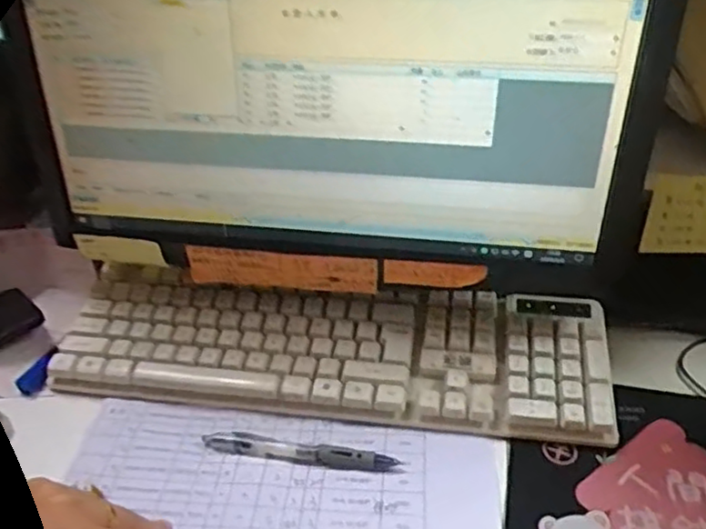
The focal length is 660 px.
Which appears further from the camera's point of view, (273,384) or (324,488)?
(273,384)

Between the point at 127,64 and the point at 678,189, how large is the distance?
41.2 centimetres

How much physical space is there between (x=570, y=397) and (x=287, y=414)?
0.672ft

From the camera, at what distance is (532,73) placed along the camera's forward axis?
417 millimetres

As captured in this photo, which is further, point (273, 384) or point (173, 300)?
point (173, 300)

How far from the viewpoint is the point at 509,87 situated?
0.424m

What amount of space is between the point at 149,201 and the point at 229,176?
0.072 meters

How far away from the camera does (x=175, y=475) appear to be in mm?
455

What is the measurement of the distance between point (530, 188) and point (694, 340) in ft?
0.731

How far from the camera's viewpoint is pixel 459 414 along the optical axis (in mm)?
470

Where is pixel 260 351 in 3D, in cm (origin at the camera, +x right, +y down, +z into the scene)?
(-7.2, 6.7, 51.3)

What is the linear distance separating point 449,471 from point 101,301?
1.033ft

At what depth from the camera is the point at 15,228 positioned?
0.574 meters

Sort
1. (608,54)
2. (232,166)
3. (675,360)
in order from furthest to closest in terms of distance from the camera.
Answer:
(675,360) > (232,166) > (608,54)

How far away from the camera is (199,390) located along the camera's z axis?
1.643ft

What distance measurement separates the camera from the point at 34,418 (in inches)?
19.50

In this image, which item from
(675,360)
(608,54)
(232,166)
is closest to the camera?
(608,54)

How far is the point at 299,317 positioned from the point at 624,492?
0.868ft

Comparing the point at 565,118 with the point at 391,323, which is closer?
the point at 565,118

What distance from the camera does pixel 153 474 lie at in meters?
0.457

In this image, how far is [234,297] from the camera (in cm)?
55.1

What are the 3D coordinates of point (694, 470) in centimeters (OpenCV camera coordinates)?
(23.1, 13.9, 44.6)

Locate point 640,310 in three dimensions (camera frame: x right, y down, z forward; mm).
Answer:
(250, 40, 574)
